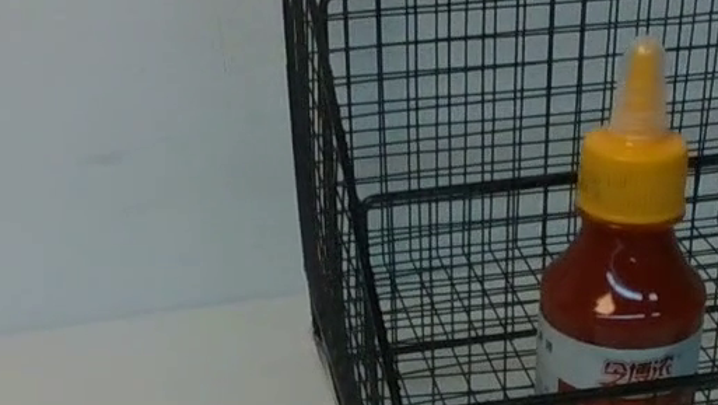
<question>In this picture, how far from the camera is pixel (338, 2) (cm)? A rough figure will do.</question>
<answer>I'd estimate 58 cm.</answer>
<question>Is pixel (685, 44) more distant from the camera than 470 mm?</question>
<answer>yes</answer>
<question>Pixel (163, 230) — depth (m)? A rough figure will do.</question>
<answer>The camera is 0.63 m from pixel (163, 230).</answer>
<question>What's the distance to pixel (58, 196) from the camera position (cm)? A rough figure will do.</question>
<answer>It's roughly 61 cm from the lens.</answer>
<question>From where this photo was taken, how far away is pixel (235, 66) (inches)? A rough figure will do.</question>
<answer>23 in, roughly.</answer>
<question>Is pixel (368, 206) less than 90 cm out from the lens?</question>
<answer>yes</answer>
